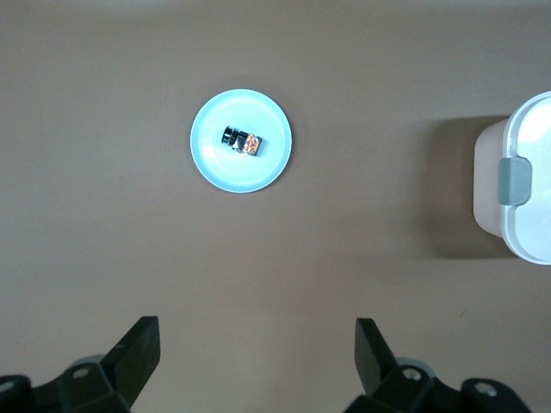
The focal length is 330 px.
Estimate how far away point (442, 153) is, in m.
0.603
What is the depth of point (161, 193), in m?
0.643
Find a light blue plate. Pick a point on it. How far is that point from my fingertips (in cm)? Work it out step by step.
Where the fingertips would meet: at (257, 336), depth ≈ 16.4 cm
Light blue plate: at (244, 109), depth ≈ 61.0 cm
Forward = object depth − fingertip depth = 61.0 − 16.4 = 44.6 cm
Right of the fingertips ≈ -5.2 cm
Down from the fingertips ≈ -24.6 cm
Distance = √(forward² + right² + down²) = √(44.6² + (-5.2)² + (-24.6)²) = 51.2 cm
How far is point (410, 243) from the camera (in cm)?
62.4
